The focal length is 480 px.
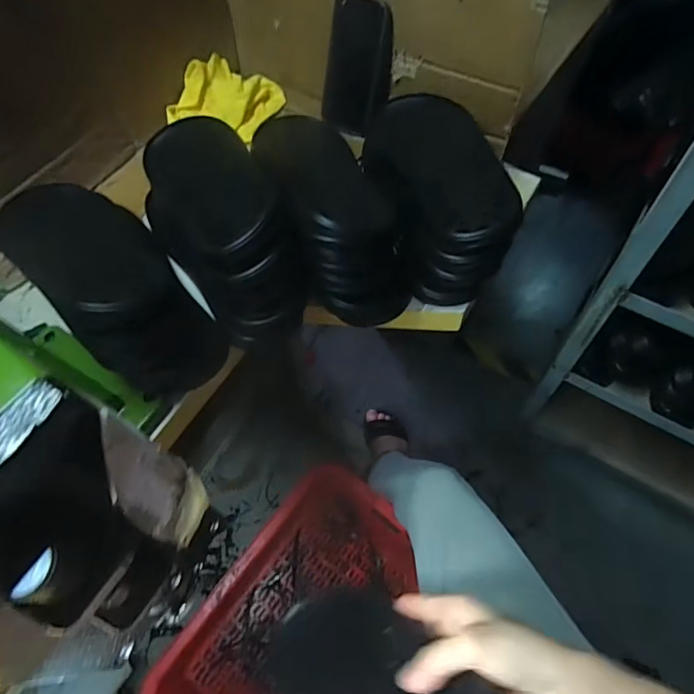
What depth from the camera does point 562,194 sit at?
1576 millimetres

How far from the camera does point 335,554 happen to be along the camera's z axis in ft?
3.362

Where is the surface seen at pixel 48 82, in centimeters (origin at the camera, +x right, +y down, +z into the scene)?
(-36.2, -32.1, 58.0)

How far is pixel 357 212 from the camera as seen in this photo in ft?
1.483

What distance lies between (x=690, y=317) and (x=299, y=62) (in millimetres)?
667

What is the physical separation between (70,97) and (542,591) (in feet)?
2.704

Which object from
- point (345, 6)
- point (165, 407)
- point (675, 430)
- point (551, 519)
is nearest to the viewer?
point (165, 407)

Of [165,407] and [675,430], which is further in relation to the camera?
[675,430]

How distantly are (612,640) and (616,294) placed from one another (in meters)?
0.888

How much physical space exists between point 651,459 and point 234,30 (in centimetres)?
114.6

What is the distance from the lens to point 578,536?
116.9cm

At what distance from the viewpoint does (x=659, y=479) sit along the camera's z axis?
1030mm

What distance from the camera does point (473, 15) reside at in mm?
568

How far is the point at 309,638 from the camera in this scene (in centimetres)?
54.7

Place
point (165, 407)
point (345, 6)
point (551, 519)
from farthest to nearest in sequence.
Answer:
1. point (551, 519)
2. point (345, 6)
3. point (165, 407)

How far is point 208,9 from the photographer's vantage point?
697mm

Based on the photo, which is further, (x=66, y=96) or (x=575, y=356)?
(x=575, y=356)

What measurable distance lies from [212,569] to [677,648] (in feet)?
3.343

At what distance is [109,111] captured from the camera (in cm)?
65.1

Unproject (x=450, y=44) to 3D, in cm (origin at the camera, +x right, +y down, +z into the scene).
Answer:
(13.0, -38.0, 60.1)

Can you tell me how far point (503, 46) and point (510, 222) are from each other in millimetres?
260

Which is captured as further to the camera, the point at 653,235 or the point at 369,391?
the point at 369,391

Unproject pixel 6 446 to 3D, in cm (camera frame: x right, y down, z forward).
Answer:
(-7.9, 2.3, 11.1)
